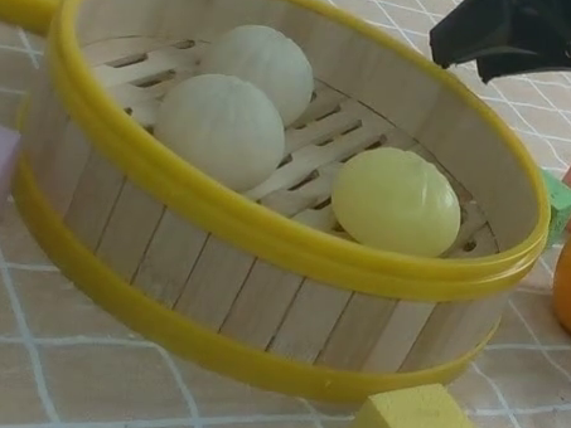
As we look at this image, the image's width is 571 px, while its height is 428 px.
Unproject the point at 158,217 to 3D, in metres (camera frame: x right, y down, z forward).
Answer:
(-0.043, 0.001, 0.390)

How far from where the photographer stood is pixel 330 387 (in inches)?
16.44

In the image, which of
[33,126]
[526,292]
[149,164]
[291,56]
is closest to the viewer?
[149,164]

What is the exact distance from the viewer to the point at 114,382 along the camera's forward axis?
383 mm

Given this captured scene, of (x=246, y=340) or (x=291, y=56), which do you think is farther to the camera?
(x=291, y=56)

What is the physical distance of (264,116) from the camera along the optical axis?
45.6 cm

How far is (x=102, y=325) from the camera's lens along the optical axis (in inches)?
15.95

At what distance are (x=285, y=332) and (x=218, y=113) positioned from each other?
94 mm

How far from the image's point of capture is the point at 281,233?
381 millimetres

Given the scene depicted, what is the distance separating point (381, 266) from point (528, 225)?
11.1 cm

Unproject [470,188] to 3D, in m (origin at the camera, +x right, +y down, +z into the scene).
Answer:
(0.088, -0.012, 0.539)

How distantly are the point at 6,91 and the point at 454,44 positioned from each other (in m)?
0.233

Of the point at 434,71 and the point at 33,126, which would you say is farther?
the point at 434,71

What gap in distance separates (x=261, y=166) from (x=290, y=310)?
3.01 inches

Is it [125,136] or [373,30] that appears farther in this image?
[373,30]

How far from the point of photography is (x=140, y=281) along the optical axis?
1.326ft

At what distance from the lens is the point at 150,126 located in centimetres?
46.8

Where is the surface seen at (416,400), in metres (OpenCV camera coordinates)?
(0.045, 0.064, 0.386)

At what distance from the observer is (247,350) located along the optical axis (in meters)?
0.404

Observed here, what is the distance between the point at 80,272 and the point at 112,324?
0.023 metres

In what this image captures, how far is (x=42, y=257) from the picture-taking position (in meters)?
0.423

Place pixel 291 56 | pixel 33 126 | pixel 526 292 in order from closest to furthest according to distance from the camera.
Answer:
pixel 33 126, pixel 291 56, pixel 526 292

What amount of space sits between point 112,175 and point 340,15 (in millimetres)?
213
